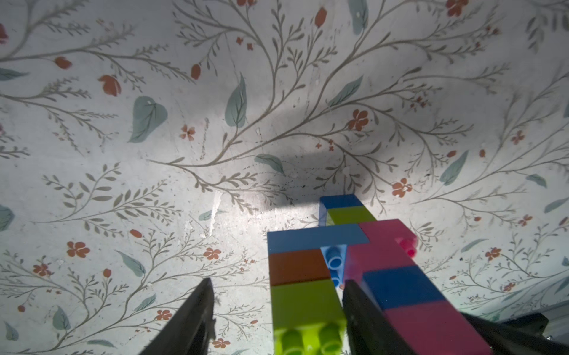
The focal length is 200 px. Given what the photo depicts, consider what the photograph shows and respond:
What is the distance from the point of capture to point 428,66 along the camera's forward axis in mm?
144

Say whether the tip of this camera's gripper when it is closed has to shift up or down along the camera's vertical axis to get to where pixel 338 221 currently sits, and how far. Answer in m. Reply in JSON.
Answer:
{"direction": "up", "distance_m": 0.021}

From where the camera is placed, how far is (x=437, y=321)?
81 mm

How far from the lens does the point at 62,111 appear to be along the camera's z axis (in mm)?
124

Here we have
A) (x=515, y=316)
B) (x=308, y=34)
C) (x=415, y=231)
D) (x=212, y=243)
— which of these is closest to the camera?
(x=308, y=34)

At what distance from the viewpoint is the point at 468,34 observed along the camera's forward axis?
0.458ft

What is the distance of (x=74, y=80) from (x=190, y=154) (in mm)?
74

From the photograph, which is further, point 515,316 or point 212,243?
point 515,316

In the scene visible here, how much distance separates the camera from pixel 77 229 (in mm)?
155

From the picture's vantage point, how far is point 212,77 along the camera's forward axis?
12.9 cm

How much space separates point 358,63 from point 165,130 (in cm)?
13.9

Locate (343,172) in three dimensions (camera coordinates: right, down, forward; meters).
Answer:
(0.049, -0.004, 0.167)

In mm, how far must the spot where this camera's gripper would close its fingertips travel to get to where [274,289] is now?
5

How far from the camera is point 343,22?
0.127m

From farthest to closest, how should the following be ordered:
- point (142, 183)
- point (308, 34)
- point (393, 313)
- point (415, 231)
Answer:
point (415, 231), point (142, 183), point (308, 34), point (393, 313)

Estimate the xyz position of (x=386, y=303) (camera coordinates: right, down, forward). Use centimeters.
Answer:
(4.5, 5.3, 8.8)

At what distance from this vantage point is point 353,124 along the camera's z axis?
0.502 feet

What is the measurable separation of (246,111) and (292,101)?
0.108 ft

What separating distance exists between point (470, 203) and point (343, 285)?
16.9 centimetres

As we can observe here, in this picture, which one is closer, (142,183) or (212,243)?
(142,183)

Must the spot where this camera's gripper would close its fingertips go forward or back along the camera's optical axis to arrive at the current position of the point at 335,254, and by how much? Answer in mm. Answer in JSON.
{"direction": "forward", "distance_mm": 26}

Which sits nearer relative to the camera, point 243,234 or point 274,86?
point 274,86

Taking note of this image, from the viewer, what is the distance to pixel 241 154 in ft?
0.492

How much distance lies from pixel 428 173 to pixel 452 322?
13.0 cm

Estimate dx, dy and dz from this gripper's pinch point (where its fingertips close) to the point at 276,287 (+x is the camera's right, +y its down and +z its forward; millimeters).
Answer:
(-4, -1, 1)

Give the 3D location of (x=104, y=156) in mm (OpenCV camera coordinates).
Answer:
(-125, -14, 138)

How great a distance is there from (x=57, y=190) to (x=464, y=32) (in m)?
0.306
